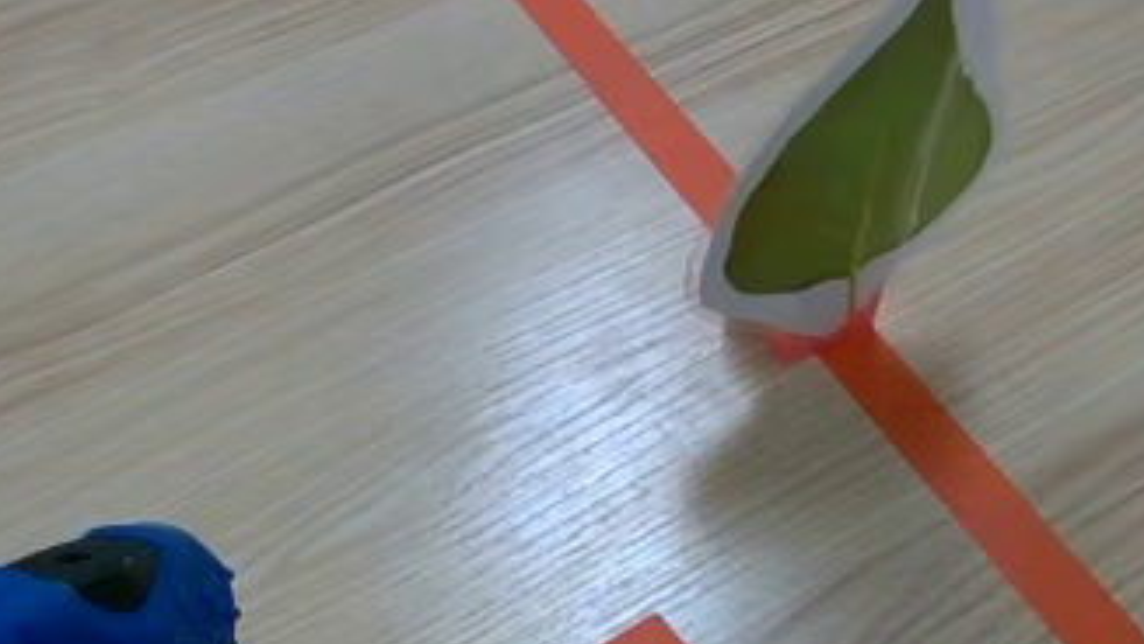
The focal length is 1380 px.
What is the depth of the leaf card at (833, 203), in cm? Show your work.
Real size: about 9.4 cm
Opposite edges: (731, 317), (995, 23)
Size in pixels = sqrt((995 - 731)^2 + (317 - 23)^2) = 395 px
Distance from the camera = focal length * real size / size in pixels = 1380 * 9.4 / 395 = 32.8 cm
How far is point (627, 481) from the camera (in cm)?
36.5
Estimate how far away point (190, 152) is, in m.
0.417
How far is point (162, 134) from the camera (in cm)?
42.0
